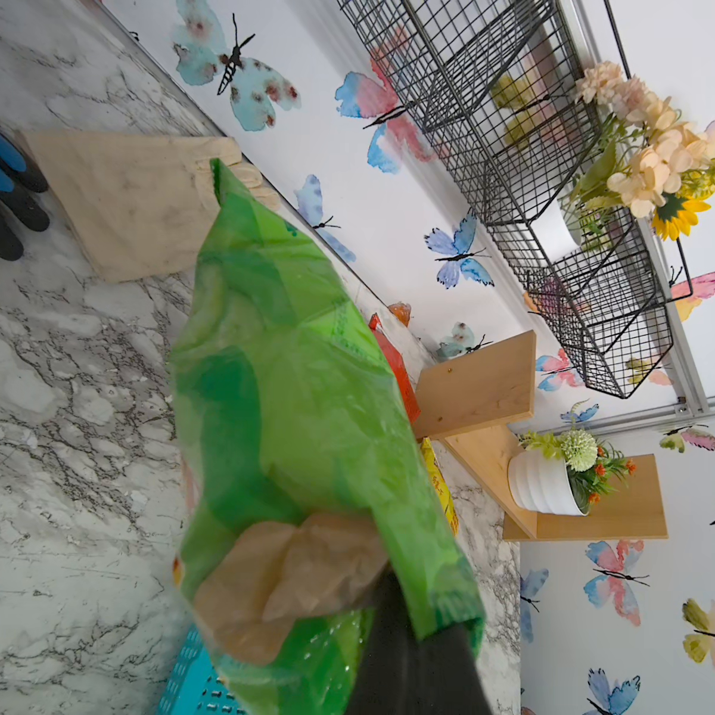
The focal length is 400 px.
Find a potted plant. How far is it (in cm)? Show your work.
Location: (567, 465)
Opposite edges: (567, 515), (576, 428)
Apparent size = √((576 − 567)² + (515 − 428)²) = 87 px
Real size ≈ 14.1 cm
Depth = focal length × real size ÷ apparent size = 400 × 14.1 ÷ 87 = 64.8 cm
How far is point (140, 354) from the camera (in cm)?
37.5
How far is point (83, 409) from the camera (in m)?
0.331
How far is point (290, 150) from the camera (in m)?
0.542
